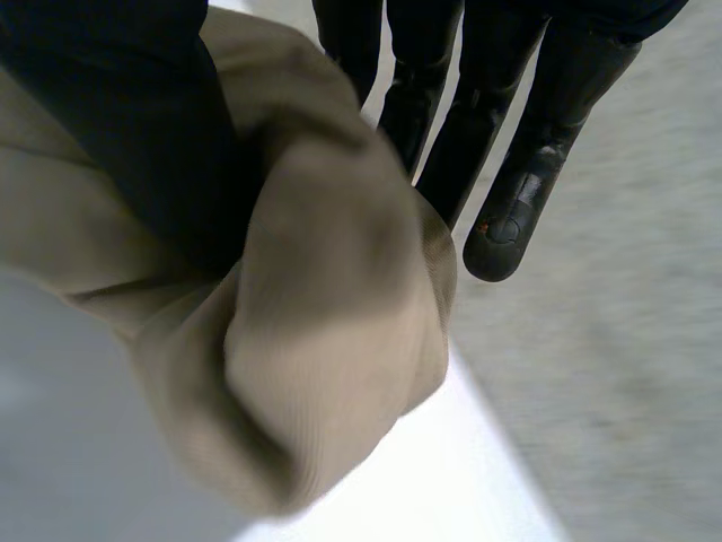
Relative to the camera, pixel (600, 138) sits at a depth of 20 inches.
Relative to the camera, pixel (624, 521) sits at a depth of 19 inches.
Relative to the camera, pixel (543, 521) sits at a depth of 18 inches.
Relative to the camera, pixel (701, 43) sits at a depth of 19 inches.
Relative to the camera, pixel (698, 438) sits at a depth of 18 inches.
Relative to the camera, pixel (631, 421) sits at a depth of 19 inches.
